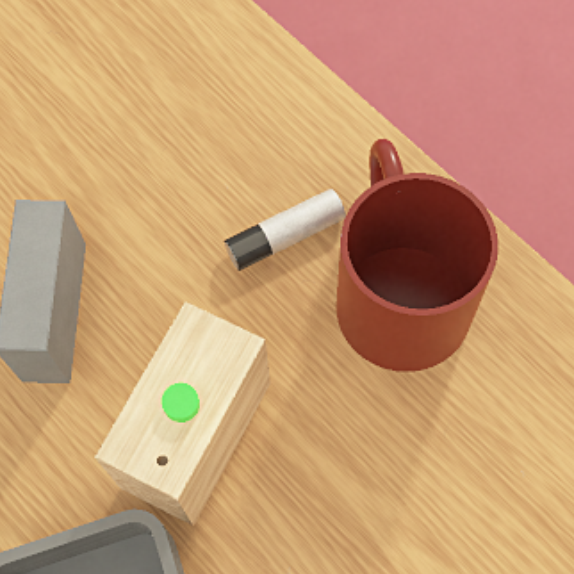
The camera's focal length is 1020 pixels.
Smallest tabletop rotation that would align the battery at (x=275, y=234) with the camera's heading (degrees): 65°
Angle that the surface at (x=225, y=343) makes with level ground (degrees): 0°
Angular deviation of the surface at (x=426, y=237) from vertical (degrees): 0°
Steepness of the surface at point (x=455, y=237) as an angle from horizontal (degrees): 90°
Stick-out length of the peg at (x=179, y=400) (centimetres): 0.7 cm
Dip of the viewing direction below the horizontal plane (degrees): 67°
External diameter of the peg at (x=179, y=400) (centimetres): 1.6 cm
